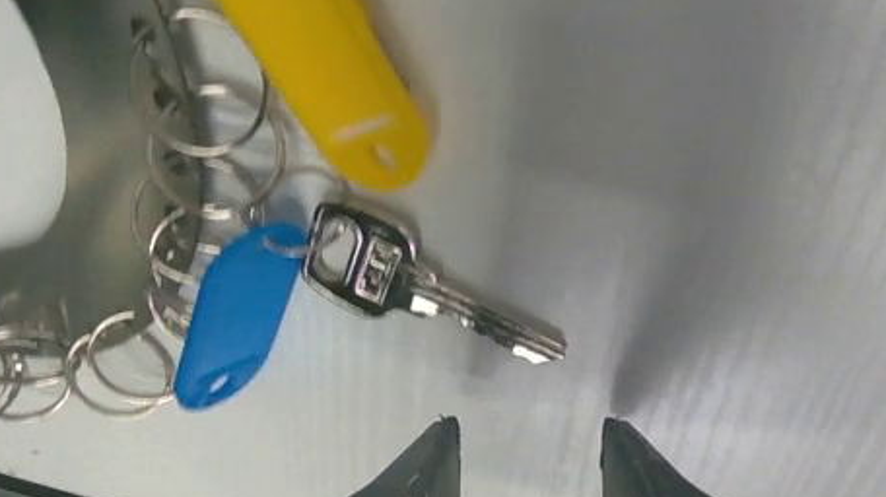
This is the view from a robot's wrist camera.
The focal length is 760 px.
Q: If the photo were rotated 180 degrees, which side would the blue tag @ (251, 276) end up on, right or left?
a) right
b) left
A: a
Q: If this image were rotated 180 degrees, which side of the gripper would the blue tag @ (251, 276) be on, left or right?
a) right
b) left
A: a
